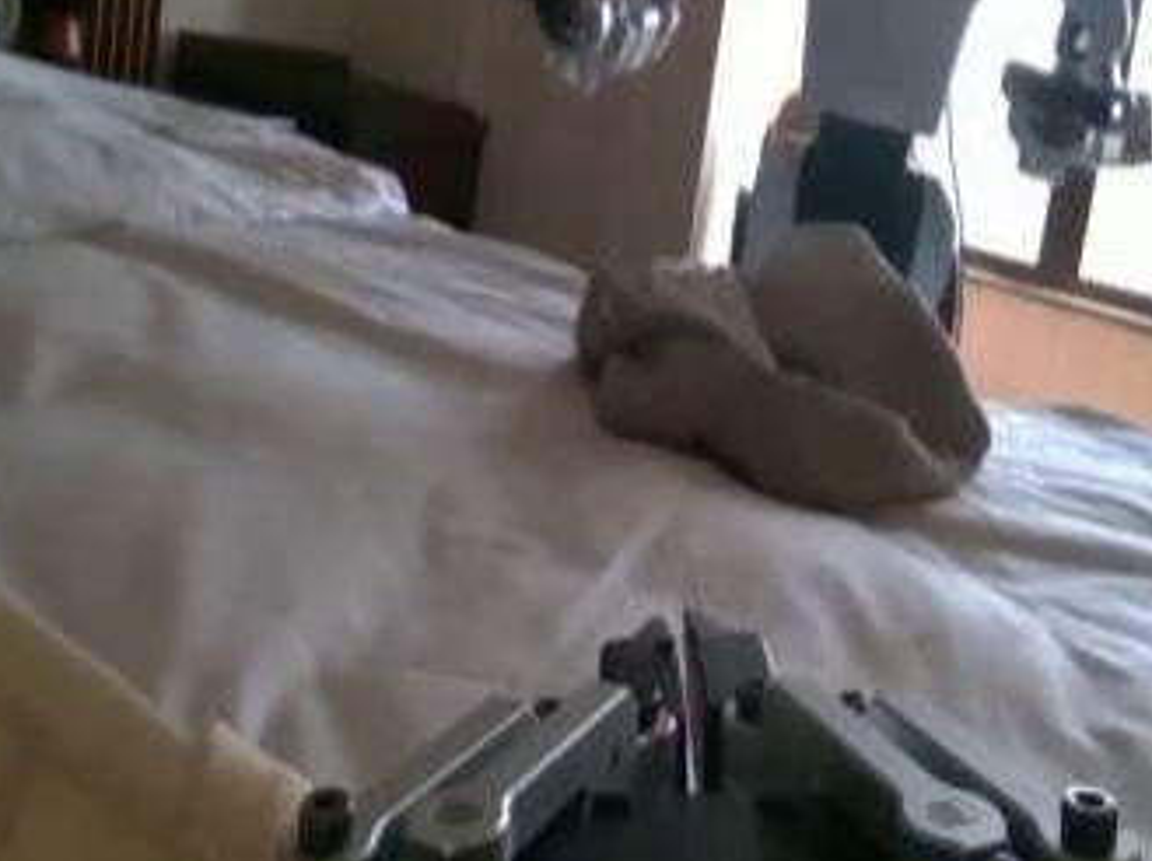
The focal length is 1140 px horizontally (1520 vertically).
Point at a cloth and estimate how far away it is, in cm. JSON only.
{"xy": [856, 435], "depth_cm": 80.1}
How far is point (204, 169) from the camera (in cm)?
123.6
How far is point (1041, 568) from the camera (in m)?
0.769
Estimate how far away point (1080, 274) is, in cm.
408.9
